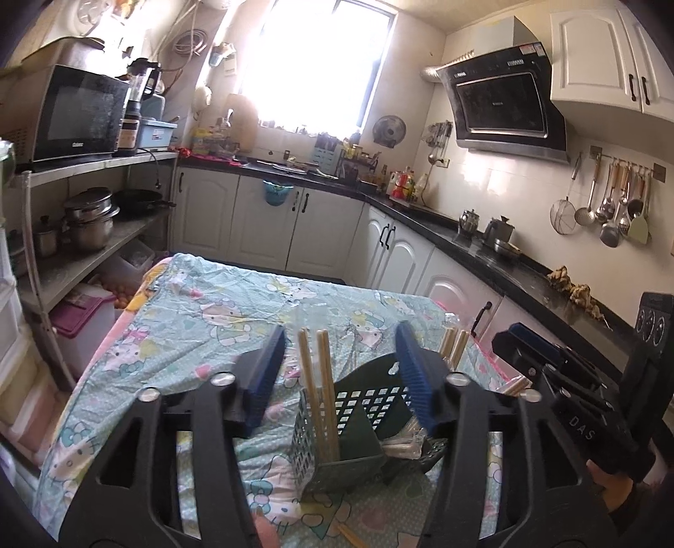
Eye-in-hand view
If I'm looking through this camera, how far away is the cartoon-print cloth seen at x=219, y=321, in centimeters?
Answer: 42.5 centimeters
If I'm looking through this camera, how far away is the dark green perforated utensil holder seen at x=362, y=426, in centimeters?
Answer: 21.5 centimeters
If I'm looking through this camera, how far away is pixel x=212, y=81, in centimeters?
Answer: 149.2 centimeters
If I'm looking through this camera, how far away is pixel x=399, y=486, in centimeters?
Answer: 22.4 centimeters
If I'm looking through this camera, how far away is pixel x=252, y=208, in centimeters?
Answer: 153.3 centimeters
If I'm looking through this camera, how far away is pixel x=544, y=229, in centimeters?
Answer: 94.4 centimeters
